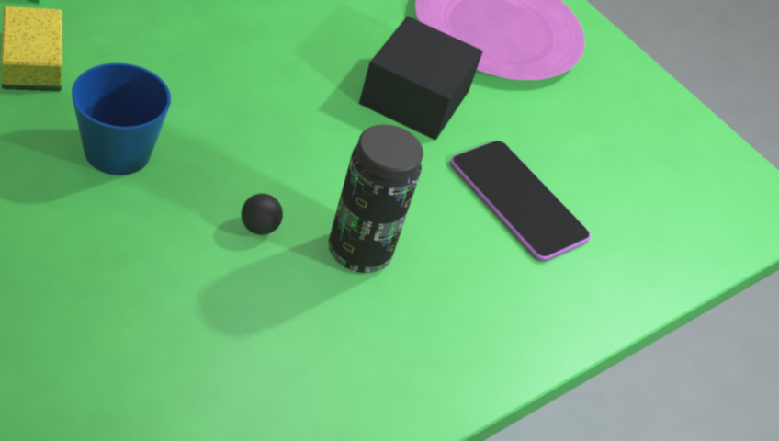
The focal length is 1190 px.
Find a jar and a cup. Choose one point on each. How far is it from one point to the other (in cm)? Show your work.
Jar: pixel (376, 197), depth ≈ 105.8 cm
Cup: pixel (120, 107), depth ≈ 117.9 cm
Difference across the image ≈ 27.0 cm
Depth difference = 117.9 - 105.8 = 12.1 cm
Straight-line distance = sqrt(difference across the image^2 + depth difference^2) = sqrt(27.0^2 + 12.1^2) = 29.6 cm
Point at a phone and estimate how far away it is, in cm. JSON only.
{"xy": [520, 200], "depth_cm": 124.3}
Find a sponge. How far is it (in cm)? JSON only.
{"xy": [31, 49], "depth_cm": 119.6}
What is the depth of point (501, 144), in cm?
129.6
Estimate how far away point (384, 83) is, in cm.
126.9
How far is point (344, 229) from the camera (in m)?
1.103
